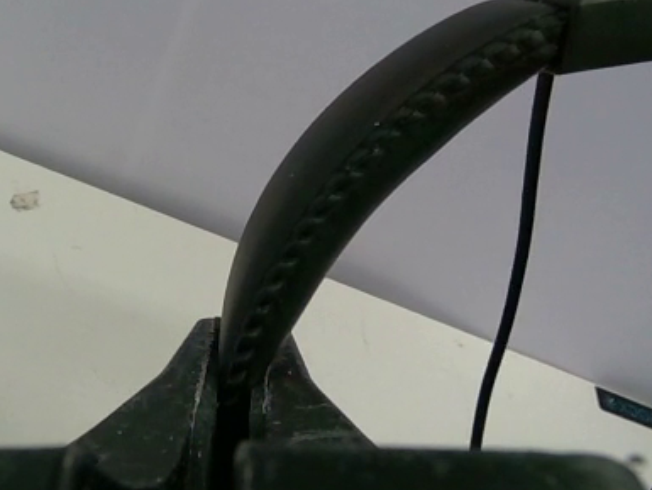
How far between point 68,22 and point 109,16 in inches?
1.52

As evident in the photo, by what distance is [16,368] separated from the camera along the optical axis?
52.9 centimetres

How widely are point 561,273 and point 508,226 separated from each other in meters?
0.095

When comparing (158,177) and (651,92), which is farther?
(158,177)

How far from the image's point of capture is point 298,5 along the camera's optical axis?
532 millimetres

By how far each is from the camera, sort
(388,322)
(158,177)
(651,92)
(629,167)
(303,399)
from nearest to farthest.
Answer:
1. (303,399)
2. (651,92)
3. (629,167)
4. (158,177)
5. (388,322)

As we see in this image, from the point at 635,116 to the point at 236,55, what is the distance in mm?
345

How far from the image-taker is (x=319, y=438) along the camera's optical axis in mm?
83

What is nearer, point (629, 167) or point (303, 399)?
point (303, 399)

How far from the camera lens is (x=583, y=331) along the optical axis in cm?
80.8

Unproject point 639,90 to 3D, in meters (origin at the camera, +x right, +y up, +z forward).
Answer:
(0.258, 0.127, 0.572)

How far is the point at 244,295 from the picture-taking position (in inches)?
4.12

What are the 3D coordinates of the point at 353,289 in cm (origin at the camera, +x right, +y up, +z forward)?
(3.0, -5.1, 76.7)

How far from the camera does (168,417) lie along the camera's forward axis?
0.089 metres

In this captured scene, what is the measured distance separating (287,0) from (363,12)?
6.1 centimetres

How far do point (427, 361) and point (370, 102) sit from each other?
26.76 inches

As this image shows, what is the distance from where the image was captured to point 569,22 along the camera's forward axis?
3.94 inches

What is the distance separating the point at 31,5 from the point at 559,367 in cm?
72.3

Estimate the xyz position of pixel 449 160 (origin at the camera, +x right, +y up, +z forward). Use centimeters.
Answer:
(11.5, 7.9, 63.8)

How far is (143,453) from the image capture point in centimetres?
7.5

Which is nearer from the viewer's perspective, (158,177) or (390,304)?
(158,177)

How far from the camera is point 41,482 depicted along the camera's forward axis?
0.036 metres

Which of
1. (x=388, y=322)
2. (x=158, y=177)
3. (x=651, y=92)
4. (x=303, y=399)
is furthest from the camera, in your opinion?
(x=388, y=322)
